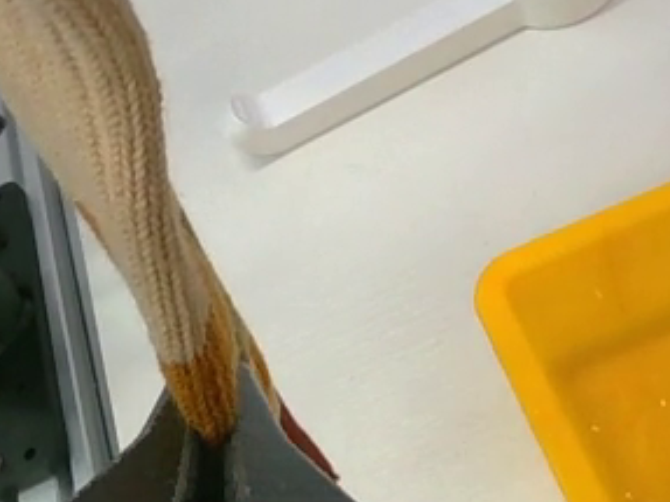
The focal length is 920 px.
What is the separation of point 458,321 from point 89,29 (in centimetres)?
32.9

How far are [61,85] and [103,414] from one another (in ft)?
1.231

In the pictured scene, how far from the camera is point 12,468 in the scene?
0.411 meters

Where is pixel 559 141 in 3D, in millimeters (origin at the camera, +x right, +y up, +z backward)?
(100, 50, -428)

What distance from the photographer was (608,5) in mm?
463

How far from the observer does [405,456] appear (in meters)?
0.369

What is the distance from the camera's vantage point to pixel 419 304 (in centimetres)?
40.5

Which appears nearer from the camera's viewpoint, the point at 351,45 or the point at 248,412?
the point at 248,412

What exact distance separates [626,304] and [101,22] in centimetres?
29.9

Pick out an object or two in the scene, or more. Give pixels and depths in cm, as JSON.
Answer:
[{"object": "beige striped sock", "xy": [45, 71], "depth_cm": 7.6}]

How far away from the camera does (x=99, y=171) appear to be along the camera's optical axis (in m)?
0.082

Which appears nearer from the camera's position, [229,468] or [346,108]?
[229,468]

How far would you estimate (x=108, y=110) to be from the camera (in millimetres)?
79

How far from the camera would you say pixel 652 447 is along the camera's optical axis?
13.28 inches

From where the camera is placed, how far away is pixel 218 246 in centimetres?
46.2

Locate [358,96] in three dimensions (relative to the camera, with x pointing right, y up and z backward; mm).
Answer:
(11, 79, -472)

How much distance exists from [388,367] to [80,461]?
149 mm

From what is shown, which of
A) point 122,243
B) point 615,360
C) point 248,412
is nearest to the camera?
point 122,243
